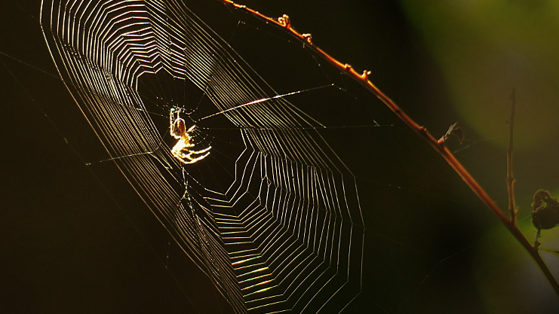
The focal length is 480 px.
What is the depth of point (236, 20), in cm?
16.1
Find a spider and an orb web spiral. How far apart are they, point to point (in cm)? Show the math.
Spider: pixel (184, 140), depth ≈ 19.6 cm
Orb web spiral: pixel (231, 111), depth ≈ 17.2 cm
Gap across the image ≈ 2.1 cm
Depth gap = 19.6 − 17.2 = 2.4 cm
Distance = √(gap across the image² + depth gap²) = √(2.1² + 2.4²) = 3.2 cm
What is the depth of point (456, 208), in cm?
15.2
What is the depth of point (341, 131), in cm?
17.0
